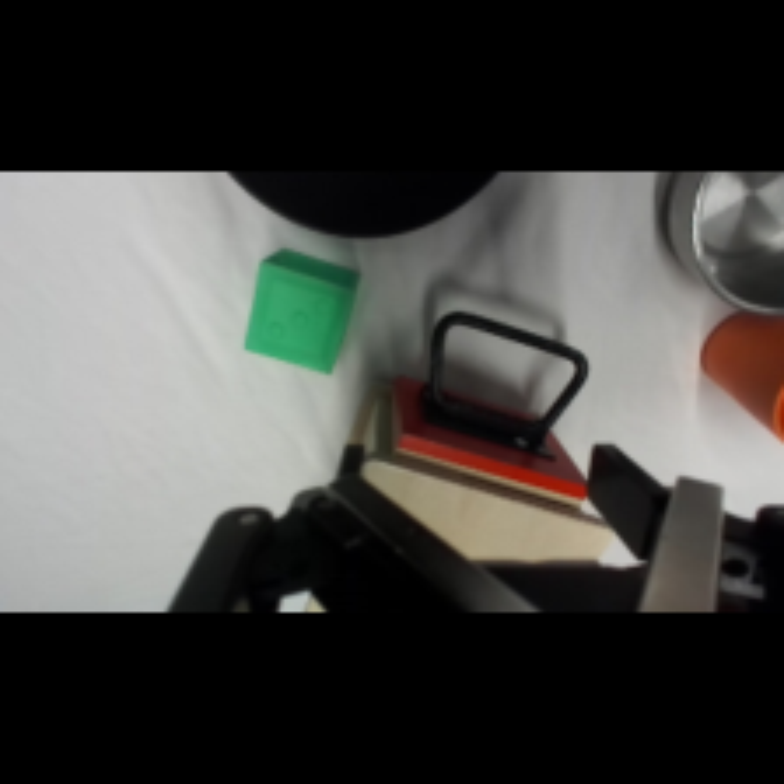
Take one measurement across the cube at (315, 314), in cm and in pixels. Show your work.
Real size: about 5.5 cm
Edge pixels: (258, 297), (348, 324)
Size in pixels = sqrt((348 - 258)^2 + (324 - 297)^2) = 94 px
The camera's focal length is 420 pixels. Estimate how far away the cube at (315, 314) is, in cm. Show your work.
Depth = focal length * real size / size in pixels = 420 * 5.5 / 94 = 24.6 cm
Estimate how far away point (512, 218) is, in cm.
27.7
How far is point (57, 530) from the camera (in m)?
0.38
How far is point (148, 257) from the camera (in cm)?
28.5
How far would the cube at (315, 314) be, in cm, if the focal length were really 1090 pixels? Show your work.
Depth = focal length * real size / size in pixels = 1090 * 5.5 / 94 = 63.8 cm
